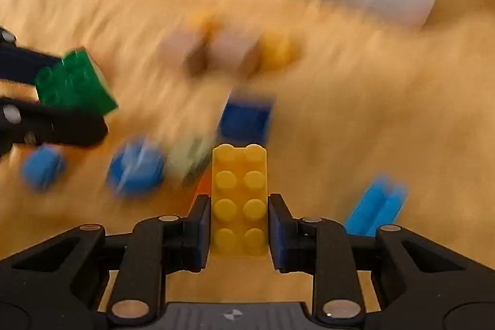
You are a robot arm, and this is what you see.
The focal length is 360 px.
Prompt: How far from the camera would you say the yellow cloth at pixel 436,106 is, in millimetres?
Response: 244

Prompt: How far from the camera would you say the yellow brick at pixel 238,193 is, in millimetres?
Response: 133

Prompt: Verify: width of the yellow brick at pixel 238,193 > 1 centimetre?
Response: Yes.

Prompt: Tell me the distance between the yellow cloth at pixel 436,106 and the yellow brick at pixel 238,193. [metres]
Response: 0.191

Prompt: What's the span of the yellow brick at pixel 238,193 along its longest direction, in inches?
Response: 1.6

